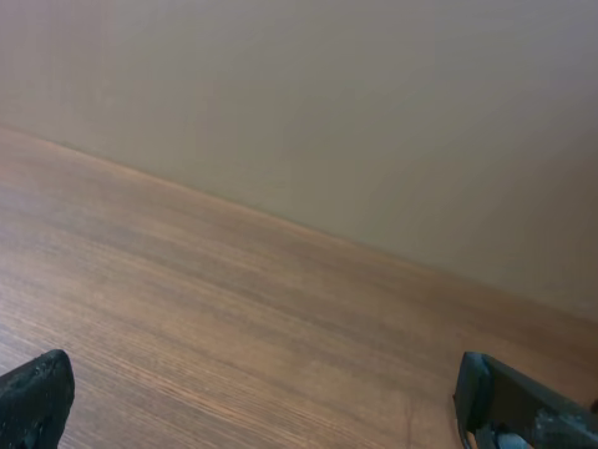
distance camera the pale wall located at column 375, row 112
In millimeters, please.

roughly 574 mm

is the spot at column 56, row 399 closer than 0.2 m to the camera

yes

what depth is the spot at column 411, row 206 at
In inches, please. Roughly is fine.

roughly 24 in

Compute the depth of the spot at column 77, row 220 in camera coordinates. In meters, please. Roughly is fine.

roughly 0.48 m

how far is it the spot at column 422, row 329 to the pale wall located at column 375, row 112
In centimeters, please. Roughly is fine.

roughly 30 cm

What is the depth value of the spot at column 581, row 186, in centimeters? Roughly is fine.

roughly 56 cm

